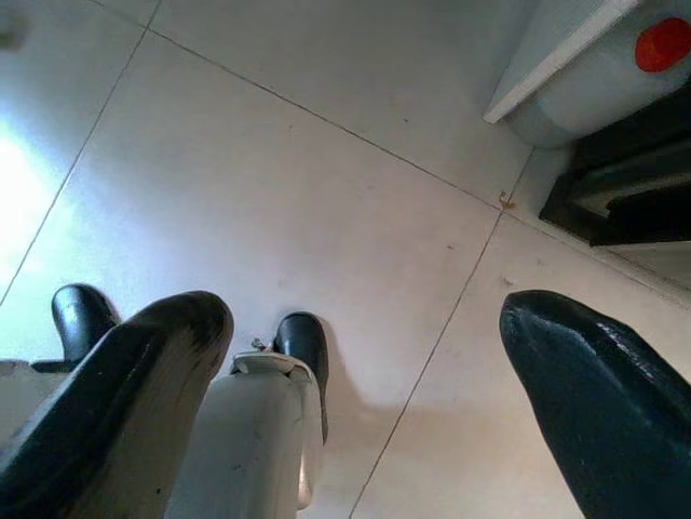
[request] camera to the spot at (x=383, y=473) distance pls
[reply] About 64.0 cm.
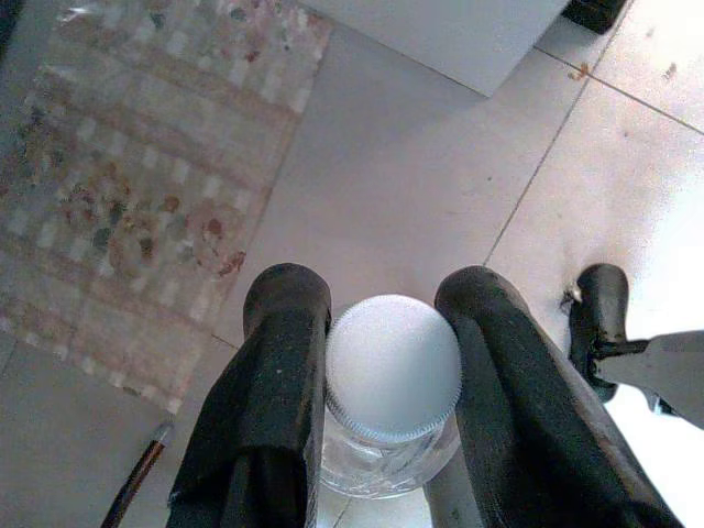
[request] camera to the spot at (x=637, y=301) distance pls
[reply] About 62.5 cm.
